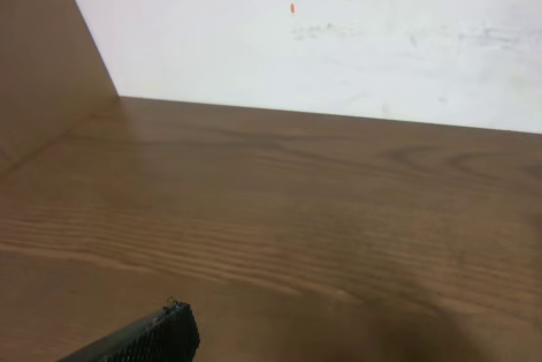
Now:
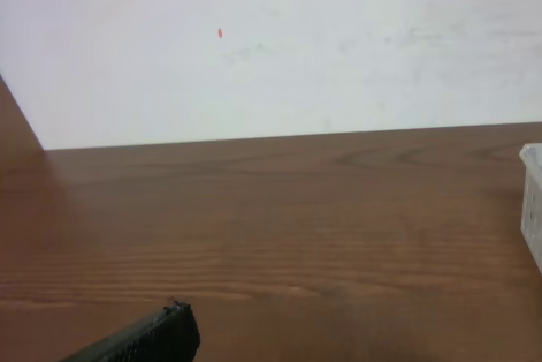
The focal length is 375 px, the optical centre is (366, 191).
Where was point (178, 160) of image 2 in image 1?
[240, 128]
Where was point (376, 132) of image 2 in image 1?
[432, 124]
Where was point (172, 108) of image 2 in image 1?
[237, 74]
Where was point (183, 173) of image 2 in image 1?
[244, 144]
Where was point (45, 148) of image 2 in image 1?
[119, 93]
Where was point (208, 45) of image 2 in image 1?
[279, 18]
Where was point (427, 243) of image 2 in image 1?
[466, 267]
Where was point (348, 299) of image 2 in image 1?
[386, 312]
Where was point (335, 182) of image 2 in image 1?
[386, 180]
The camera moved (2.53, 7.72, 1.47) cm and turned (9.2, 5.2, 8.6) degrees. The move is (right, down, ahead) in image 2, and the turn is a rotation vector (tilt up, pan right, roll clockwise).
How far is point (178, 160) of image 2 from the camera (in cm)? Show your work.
In image 1: (240, 128)
Lens distortion: small
With the camera's turn undone = (240, 128) rotated by (-9.2, -5.2, -8.6) degrees = (199, 210)
Parallax in y = 210 − 160 = 50 px
Pixels from centre = 210 − 191 = 19 px
Depth = (focal length × move down − pixels from centre × move ahead) / parallax = (375 × 7.72 − 19 × 1.47) / 50 = (2895 − 27.93) / 50 = 2867.07 / 50 = 57.3 cm
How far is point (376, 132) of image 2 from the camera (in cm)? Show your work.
In image 1: (432, 124)
Lens distortion: small
With the camera's turn undone = (432, 124) rotated by (-9.2, -5.2, -8.6) degrees = (391, 179)
Parallax in y = 179 − 132 = 47 px
Pixels from centre = 179 − 191 = -12 px
Depth = (focal length × move down − pixels from centre × move ahead) / parallax = (375 × 7.72 − (-12) × 1.47) / 47 = (2895 − (-17.64)) / 47 = 2912.64 / 47 = 62.0 cm
